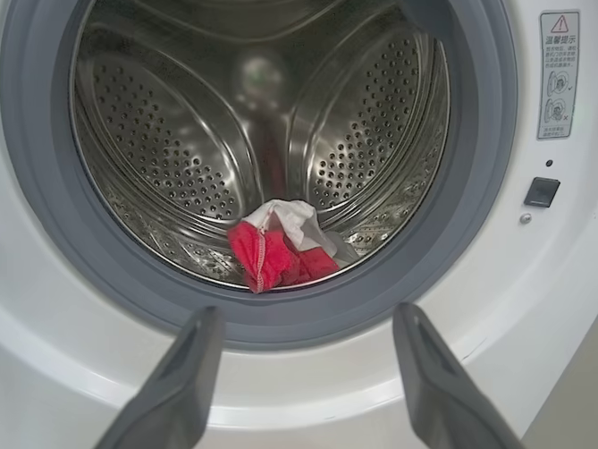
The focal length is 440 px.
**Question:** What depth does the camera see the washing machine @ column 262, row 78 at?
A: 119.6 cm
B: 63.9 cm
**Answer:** B

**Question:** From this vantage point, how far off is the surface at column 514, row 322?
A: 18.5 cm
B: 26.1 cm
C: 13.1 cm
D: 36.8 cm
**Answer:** D

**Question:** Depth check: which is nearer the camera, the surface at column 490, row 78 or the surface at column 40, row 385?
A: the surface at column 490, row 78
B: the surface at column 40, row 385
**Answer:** A

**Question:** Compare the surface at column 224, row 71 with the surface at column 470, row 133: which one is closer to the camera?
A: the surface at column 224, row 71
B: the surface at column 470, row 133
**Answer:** B

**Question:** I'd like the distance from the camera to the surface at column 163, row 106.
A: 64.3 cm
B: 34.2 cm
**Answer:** A

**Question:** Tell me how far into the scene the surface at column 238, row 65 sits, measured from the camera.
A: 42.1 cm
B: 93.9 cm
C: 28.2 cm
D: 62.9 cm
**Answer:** D

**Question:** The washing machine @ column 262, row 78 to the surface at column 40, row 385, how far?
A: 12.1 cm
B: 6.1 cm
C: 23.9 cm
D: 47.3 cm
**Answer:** D

